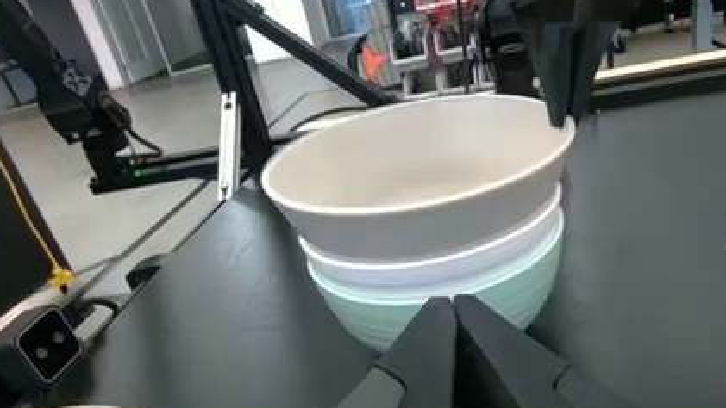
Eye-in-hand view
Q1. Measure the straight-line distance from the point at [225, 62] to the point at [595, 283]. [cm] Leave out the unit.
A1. 55.3

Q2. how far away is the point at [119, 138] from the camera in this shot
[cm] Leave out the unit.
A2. 84.5

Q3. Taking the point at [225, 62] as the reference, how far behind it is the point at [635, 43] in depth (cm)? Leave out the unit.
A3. 271.0

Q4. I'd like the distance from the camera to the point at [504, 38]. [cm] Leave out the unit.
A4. 66.1

